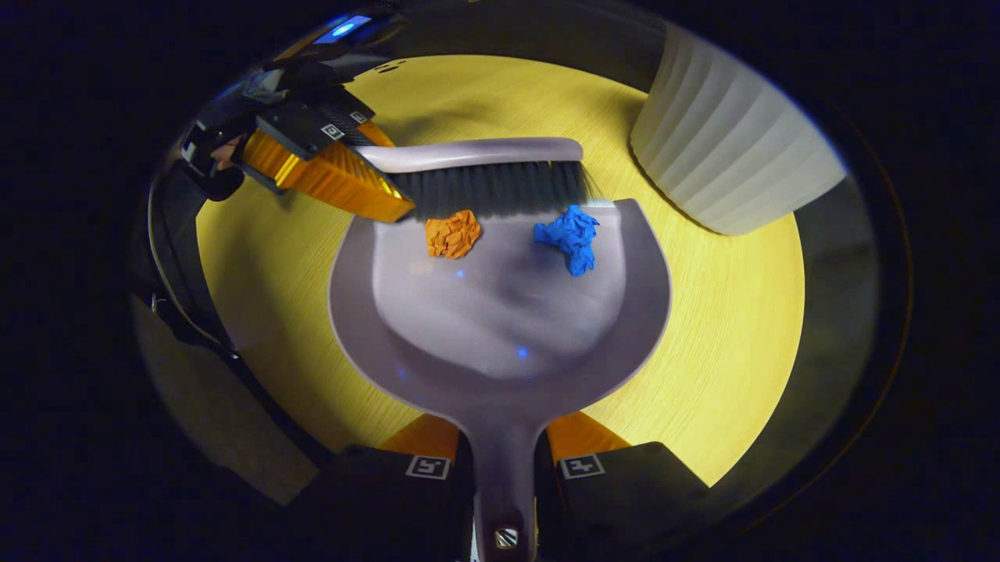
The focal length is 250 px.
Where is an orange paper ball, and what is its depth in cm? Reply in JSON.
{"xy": [453, 233], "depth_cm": 17.2}
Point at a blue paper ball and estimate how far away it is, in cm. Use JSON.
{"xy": [573, 234], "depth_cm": 16.7}
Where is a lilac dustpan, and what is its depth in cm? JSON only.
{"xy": [500, 312], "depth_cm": 16.9}
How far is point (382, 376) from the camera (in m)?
0.119
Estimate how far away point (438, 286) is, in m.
0.174
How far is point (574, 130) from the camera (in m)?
0.242
